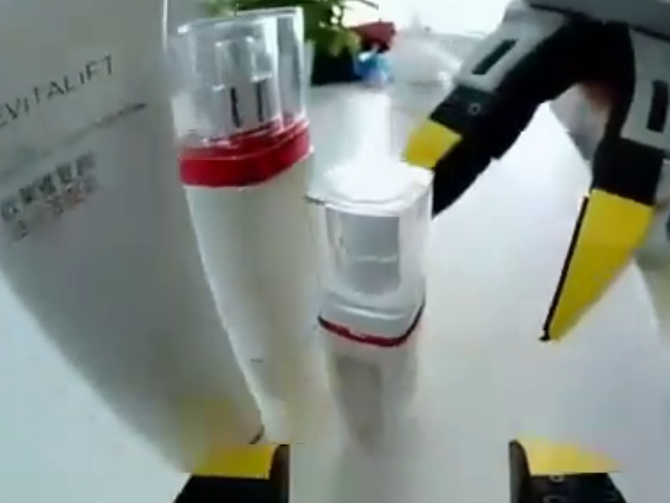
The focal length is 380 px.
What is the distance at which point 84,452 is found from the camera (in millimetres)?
153

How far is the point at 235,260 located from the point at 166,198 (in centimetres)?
3.9

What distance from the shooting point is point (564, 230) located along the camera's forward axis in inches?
11.43

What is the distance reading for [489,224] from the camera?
0.997ft

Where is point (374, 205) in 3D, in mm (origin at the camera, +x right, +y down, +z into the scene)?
(9, -11, 87)

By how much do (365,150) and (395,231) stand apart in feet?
1.310

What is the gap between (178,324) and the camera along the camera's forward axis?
87 millimetres

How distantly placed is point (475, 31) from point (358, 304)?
2143 mm

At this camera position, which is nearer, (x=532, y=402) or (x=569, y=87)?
(x=569, y=87)

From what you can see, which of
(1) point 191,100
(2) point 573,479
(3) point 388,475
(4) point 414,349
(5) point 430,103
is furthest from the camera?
(5) point 430,103

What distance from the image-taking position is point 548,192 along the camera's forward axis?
353 mm

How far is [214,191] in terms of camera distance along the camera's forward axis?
0.104m

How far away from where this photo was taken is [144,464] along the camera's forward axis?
15.0 centimetres

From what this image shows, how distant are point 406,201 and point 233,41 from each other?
67 mm

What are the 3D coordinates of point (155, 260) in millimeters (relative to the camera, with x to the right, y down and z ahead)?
(-40, 1, 78)

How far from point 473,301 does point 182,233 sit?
0.194 m

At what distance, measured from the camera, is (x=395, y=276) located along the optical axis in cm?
9.7

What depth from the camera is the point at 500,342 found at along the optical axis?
0.198 m

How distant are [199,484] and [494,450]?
13.0 cm

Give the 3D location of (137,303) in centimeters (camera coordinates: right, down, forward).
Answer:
(-4.4, 1.0, 7.5)

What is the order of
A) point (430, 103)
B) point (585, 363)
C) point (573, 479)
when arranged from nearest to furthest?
point (573, 479), point (585, 363), point (430, 103)

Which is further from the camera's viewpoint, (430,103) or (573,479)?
(430,103)

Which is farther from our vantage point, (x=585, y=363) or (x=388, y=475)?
(x=585, y=363)
